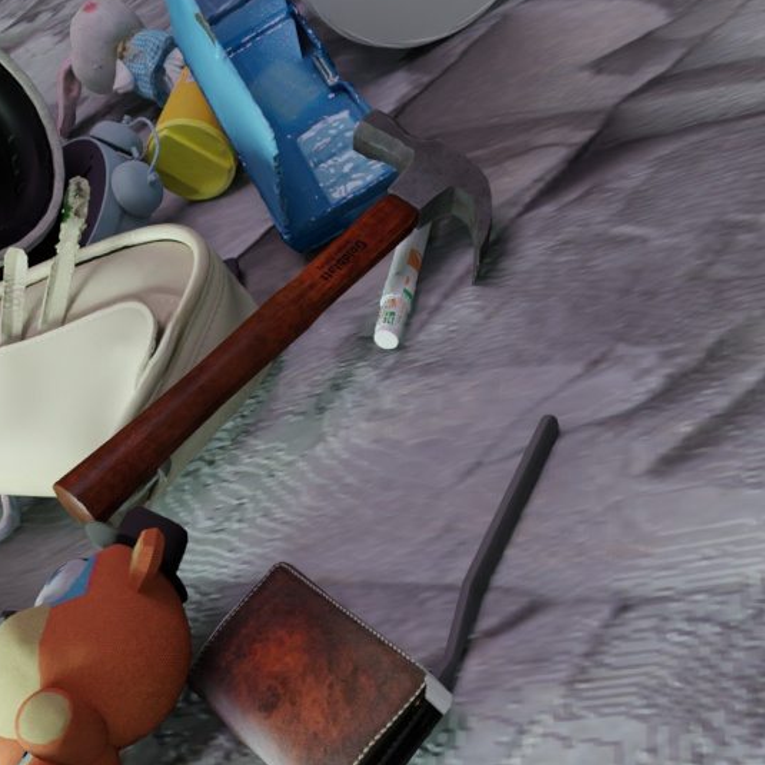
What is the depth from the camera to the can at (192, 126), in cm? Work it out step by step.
Edges: (172, 89), (228, 190)
Physical span across the view: about 8.5 cm
Span in pixels = sqrt((228 - 172)^2 + (190 - 89)^2) = 115 px
Focal length: about 1310 px
Distance from the camera = focal length * physical span / span in pixels = 1310 * 8.5 / 115 = 96.8 cm
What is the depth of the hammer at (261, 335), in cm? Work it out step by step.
Edges: (427, 138), (98, 526)
Physical span across the view: about 26.6 cm
Span in pixels = sqrt((427 - 98)^2 + (526 - 138)^2) = 509 px
Distance from the camera = focal length * physical span / span in pixels = 1310 * 26.6 / 509 = 68.5 cm
